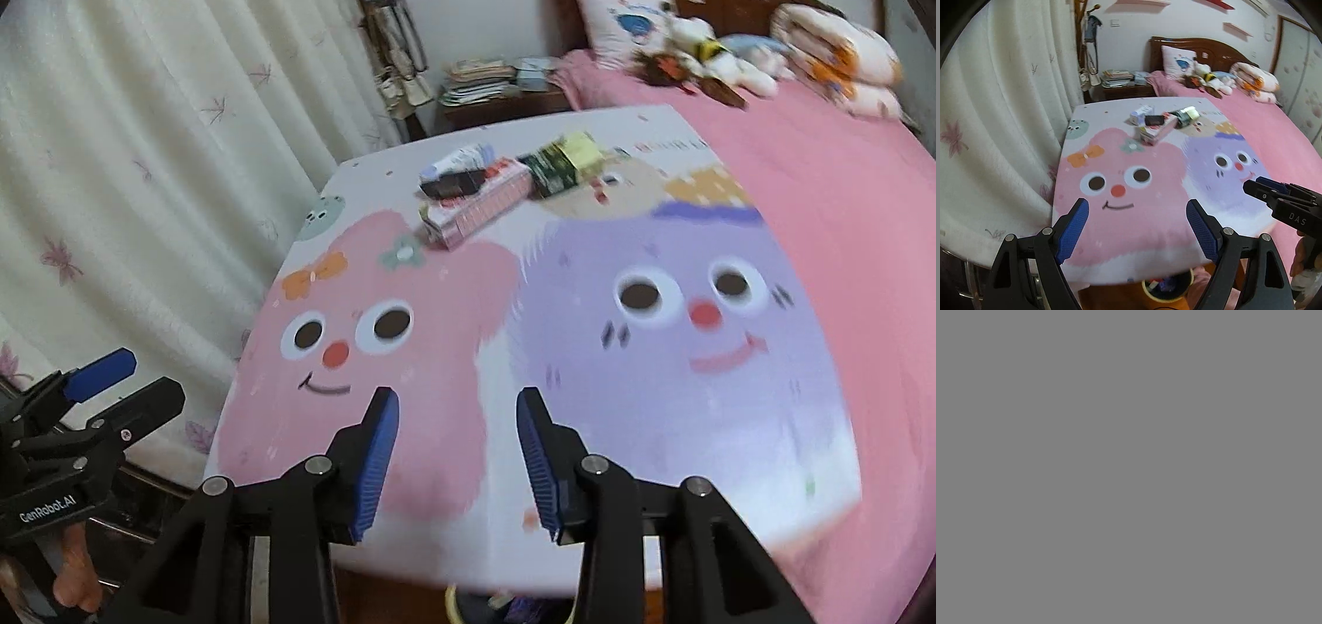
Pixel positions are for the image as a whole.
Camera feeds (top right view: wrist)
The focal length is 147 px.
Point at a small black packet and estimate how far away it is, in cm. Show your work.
Position in the image: (1154, 120)
Edge pixels: (1144, 120), (1165, 120)
Span in the image = 1165 - 1144 = 21 px
Actual span ≈ 6.3 cm
Distance = focal length × actual span / span in the image = 147 × 6.3 / 21 = 44.1 cm
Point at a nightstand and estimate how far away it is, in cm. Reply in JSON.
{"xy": [1126, 90], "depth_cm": 120.8}
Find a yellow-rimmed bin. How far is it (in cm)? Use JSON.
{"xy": [1166, 285], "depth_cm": 57.6}
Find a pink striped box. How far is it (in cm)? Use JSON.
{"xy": [1155, 132], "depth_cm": 42.2}
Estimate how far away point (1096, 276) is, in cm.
22.0
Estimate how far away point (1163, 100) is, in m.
0.640
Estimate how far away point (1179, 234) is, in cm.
27.7
